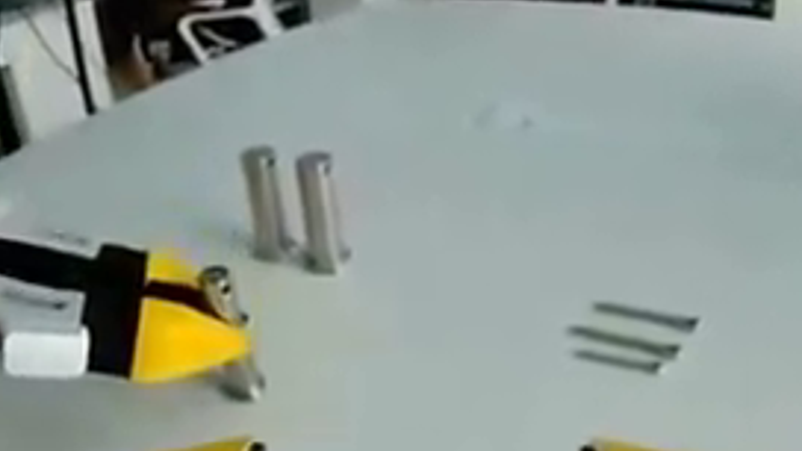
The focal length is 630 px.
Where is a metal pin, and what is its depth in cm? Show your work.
Pixel: (328, 254)
Opposite edges: (308, 153), (331, 272)
Span in pixels = √((331 - 308)² + (272 - 153)²) = 121 px
Actual span ≈ 6.8 cm
Distance from the camera = focal length × actual span / span in pixels = 630 × 6.8 / 121 = 35.4 cm
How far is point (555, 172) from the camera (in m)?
0.435
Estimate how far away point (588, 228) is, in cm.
36.1
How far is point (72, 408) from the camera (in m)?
0.249
